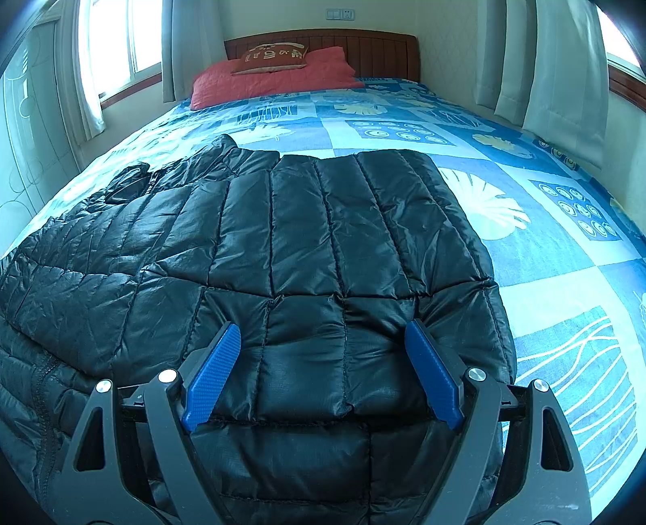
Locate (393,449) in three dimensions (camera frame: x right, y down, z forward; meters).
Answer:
(0.027, 0.072, 0.074)

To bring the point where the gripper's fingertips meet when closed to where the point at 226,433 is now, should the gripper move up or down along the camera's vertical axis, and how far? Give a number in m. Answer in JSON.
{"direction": "down", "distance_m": 0.034}

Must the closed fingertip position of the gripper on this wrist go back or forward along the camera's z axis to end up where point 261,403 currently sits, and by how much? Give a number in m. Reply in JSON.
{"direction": "back", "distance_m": 0.041}

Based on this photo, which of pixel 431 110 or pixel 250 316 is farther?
pixel 431 110

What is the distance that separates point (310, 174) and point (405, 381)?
0.544ft

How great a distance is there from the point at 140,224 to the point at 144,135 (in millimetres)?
815

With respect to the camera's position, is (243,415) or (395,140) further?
(395,140)

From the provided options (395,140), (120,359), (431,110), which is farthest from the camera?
(431,110)

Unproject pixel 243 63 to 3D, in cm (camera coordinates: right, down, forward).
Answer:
(-37.0, -92.5, 83.5)

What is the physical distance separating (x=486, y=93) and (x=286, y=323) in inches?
32.45

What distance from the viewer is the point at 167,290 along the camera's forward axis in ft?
0.409

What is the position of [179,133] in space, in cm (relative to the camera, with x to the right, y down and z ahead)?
(-37.4, -33.7, 50.5)

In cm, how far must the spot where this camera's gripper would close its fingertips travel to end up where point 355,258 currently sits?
4.2

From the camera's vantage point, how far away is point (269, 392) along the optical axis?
9.2 cm

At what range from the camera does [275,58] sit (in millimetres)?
821

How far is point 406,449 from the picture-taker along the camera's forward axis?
0.239 feet

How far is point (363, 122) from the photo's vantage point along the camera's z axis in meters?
0.400

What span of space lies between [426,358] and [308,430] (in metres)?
0.054

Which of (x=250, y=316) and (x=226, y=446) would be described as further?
(x=250, y=316)

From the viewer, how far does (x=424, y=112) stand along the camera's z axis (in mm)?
518

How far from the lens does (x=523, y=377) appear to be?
9.0 centimetres

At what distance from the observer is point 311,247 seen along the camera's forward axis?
142mm

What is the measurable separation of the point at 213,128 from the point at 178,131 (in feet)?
0.543

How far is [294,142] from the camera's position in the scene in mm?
323

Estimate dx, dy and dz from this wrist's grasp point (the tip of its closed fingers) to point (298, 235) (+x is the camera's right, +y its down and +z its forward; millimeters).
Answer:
(-16, -53, 20)

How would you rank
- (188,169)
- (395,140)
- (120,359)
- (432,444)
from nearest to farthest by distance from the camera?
(432,444), (120,359), (188,169), (395,140)

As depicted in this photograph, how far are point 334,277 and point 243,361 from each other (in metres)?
0.062
